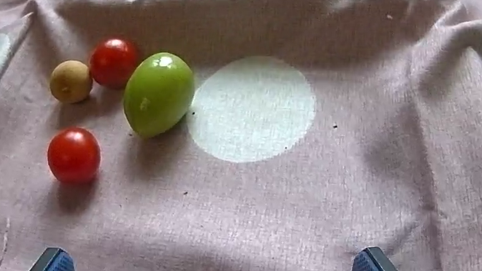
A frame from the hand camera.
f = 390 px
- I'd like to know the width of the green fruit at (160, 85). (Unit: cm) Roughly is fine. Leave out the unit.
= 4
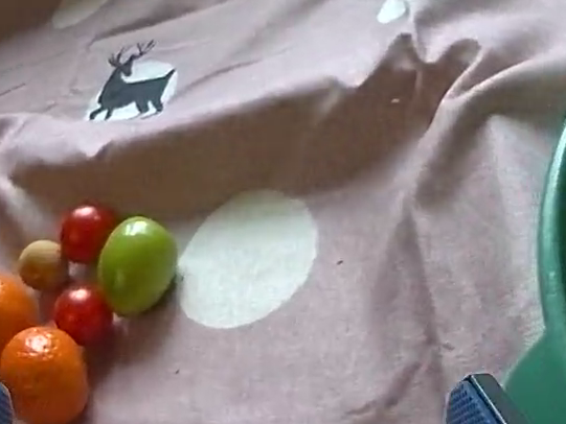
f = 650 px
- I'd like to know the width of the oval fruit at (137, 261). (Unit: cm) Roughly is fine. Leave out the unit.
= 4
